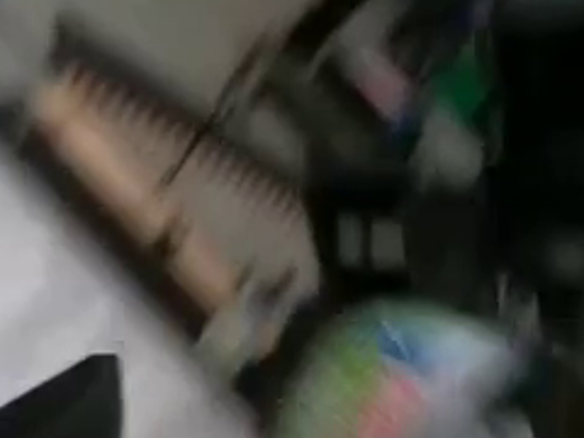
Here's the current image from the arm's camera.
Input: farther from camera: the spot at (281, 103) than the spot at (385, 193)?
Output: yes
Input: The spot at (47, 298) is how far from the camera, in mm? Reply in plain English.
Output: 641 millimeters, roughly.
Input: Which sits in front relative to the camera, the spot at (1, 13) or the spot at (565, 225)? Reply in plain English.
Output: The closer one is the spot at (565, 225).
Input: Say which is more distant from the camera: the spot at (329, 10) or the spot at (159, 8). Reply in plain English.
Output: That would be the spot at (159, 8).
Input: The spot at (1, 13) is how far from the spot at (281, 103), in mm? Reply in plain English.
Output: Around 1824 millimeters, point to point.
